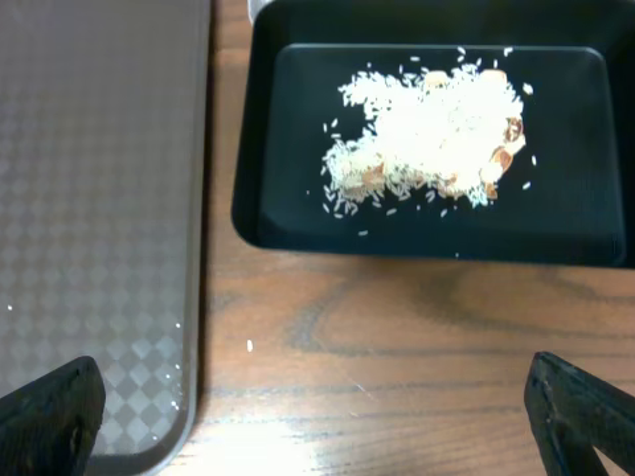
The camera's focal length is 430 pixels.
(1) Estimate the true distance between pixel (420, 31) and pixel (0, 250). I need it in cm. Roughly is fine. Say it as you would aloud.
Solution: Thirty-five centimetres.
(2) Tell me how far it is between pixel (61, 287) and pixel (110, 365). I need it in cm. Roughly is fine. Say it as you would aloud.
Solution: Seven centimetres.
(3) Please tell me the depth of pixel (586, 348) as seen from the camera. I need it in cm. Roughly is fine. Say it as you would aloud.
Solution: Twenty-eight centimetres.
